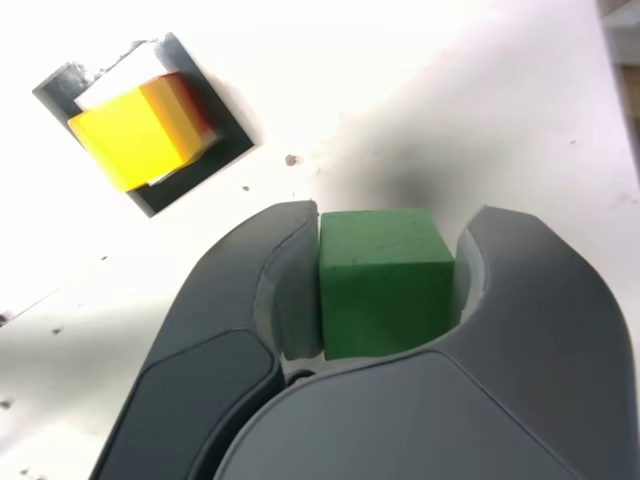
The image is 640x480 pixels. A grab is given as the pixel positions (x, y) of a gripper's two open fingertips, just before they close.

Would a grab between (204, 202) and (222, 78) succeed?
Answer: No

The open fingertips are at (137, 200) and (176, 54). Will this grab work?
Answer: Yes

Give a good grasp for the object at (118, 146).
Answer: [[143, 187], [161, 67]]

